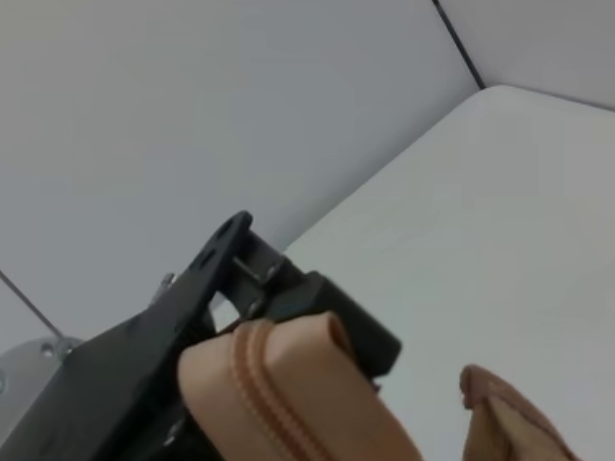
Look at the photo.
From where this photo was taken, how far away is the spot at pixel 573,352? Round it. Approx. 53 centimetres.
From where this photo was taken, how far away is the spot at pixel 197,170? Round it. Approx. 78 centimetres.
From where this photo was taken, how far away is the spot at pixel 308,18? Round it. Approx. 78 centimetres.
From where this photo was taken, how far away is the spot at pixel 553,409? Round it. Approx. 51 centimetres.
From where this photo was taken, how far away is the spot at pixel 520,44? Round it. Approx. 74 centimetres.
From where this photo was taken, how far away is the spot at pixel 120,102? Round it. Approx. 74 centimetres.
